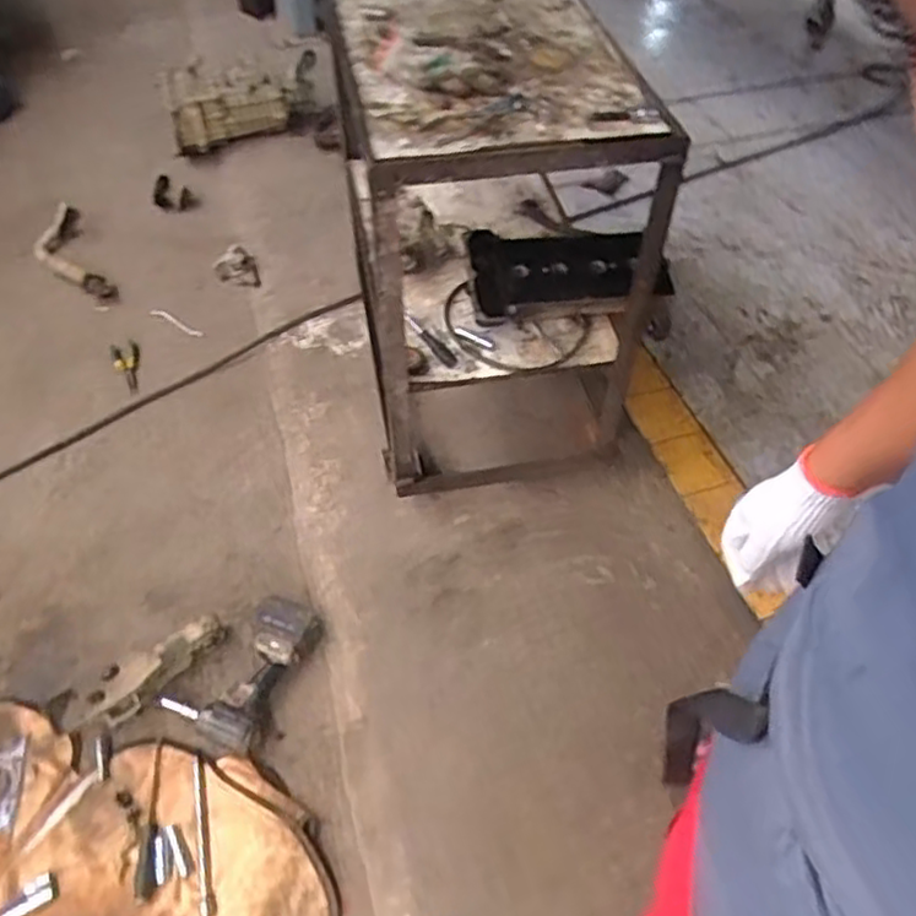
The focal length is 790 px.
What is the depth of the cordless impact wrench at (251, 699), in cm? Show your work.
Edges: (300, 602), (199, 736)
Real size parallel to the image plane ≈ 31.2 cm
Size in pixels = √((300 - 199)² + (736 - 602)²) = 168 px
Depth = focal length × real size / size in pixels = 790 × 31.2 / 168 = 146.7 cm
